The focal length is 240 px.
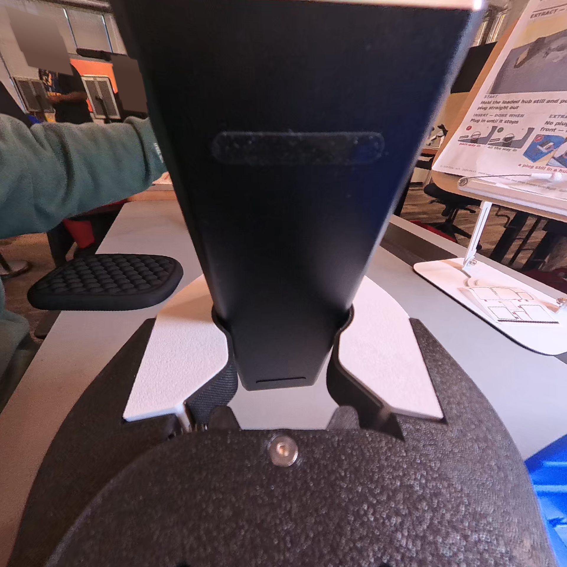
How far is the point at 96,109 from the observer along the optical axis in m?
2.295

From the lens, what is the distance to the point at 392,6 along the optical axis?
0.111ft

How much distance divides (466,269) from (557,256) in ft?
6.624

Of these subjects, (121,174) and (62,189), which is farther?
(121,174)

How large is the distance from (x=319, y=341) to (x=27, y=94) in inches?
184.11

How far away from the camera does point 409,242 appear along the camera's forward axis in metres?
0.558

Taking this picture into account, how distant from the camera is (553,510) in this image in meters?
0.150

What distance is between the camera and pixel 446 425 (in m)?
0.058

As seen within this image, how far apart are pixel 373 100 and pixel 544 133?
420mm

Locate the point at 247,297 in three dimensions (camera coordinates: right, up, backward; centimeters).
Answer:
(-1.2, -0.5, -7.7)

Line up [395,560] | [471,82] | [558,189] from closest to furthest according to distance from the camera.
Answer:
[395,560]
[558,189]
[471,82]

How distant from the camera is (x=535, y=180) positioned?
0.293 m

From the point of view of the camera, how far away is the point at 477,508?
1.66 inches

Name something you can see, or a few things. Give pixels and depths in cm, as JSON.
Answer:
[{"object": "grey table", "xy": [460, 353], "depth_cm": 28.5}, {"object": "document stand", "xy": [503, 294], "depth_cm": 37.3}]

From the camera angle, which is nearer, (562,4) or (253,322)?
(253,322)

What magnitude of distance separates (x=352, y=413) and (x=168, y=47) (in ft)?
0.260

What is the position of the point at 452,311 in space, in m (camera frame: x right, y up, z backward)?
(0.250, -0.041, -0.350)

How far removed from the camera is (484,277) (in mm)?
424
